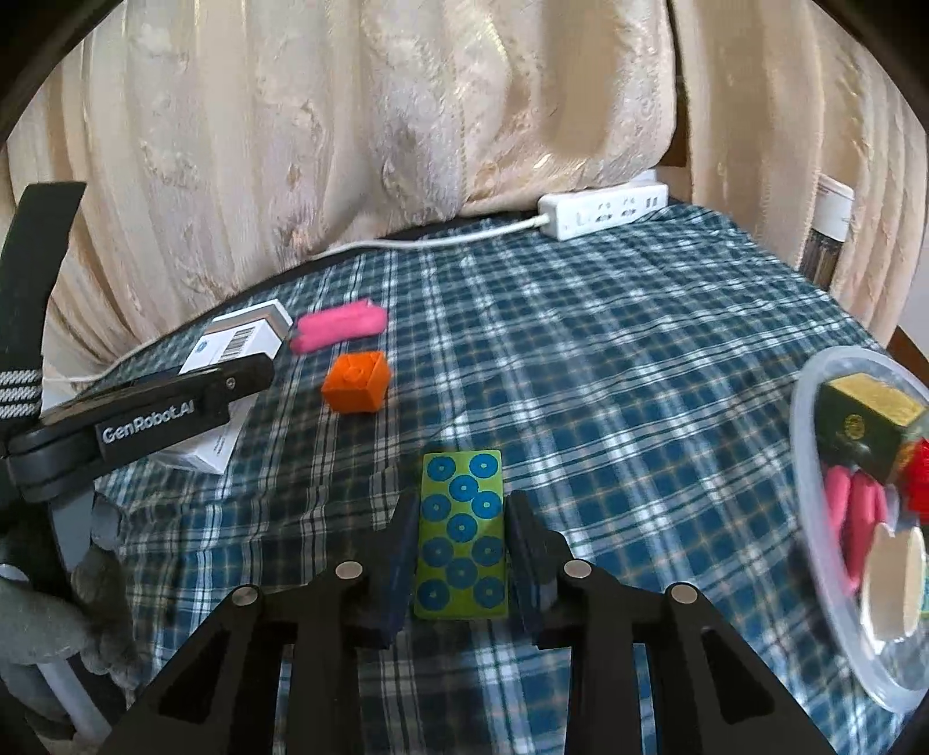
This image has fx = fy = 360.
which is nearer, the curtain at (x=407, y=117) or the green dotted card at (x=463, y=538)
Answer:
The closer one is the green dotted card.
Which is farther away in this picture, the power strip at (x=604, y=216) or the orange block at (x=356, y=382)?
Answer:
That would be the power strip.
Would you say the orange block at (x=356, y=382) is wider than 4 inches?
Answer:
no
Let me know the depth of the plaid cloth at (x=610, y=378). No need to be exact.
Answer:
Estimated at 7 inches.
